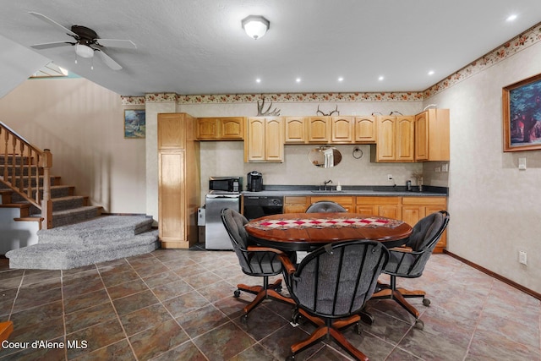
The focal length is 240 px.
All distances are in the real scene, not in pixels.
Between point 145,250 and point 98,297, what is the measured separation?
56.2 inches

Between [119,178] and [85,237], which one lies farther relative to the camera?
[119,178]

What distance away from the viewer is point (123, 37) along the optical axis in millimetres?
2758

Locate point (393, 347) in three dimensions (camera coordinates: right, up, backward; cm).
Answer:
(91, -124, -175)

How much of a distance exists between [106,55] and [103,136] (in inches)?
113

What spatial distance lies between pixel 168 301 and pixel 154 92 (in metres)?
3.83

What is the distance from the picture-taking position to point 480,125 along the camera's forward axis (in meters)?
3.20

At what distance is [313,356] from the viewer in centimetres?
167

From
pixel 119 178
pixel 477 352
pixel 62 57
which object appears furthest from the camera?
pixel 119 178

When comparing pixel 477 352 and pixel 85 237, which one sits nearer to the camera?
pixel 477 352

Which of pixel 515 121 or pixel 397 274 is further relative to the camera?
pixel 515 121

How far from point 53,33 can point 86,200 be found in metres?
3.48

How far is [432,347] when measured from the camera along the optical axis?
69.1 inches

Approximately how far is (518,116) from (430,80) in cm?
159

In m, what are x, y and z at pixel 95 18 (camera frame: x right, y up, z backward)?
(-1.78, 1.64, -2.38)

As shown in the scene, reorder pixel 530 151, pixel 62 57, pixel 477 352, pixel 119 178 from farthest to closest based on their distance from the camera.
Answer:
pixel 119 178
pixel 62 57
pixel 530 151
pixel 477 352

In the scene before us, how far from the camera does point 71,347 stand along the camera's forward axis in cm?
177

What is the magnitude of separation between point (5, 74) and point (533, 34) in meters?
6.63

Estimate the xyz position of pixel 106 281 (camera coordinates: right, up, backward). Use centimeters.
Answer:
(-199, -123, -287)

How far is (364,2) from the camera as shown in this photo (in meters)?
2.16

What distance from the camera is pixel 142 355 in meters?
1.69

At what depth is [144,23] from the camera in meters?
2.47

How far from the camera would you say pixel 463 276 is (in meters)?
2.99
